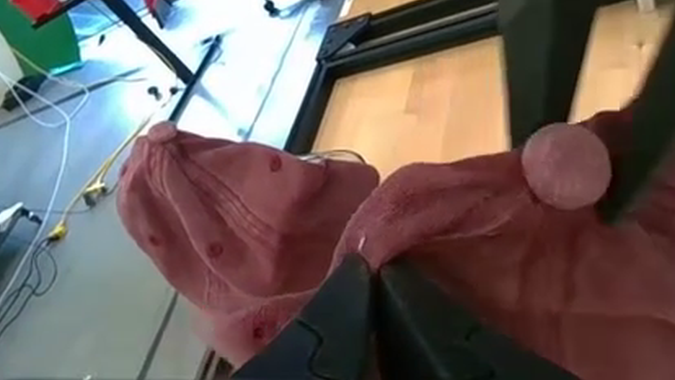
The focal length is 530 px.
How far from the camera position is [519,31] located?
0.104 meters

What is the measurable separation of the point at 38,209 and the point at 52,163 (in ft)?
1.561

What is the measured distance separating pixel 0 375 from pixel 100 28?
3.414 meters

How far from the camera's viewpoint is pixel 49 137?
13.080ft

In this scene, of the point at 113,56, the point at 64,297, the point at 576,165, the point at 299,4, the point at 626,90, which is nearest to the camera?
the point at 576,165

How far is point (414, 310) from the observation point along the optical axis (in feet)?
0.255

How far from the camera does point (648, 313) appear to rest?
109 millimetres

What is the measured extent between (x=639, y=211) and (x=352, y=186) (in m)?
0.195

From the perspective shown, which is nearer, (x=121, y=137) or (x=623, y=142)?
(x=623, y=142)

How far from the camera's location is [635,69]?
1.295 ft

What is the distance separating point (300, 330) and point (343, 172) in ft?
0.744

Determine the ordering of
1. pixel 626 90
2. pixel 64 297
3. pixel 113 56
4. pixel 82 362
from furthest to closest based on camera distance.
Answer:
pixel 113 56, pixel 64 297, pixel 82 362, pixel 626 90

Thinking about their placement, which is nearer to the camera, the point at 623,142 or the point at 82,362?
the point at 623,142

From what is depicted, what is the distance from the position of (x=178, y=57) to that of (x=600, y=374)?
10.982ft

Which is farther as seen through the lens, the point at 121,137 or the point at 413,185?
the point at 121,137

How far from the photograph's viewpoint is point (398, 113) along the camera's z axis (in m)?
0.513

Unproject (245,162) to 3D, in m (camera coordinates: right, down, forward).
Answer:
(-0.050, -0.015, 0.287)

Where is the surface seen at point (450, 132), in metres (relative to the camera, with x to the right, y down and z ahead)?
(0.098, -0.050, 0.461)

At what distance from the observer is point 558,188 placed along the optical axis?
0.321ft

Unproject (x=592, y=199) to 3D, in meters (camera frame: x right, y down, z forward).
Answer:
(0.047, 0.002, 0.099)

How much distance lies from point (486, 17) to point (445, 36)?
4.3cm

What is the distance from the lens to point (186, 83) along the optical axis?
3248 mm

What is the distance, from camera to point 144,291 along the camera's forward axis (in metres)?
2.182
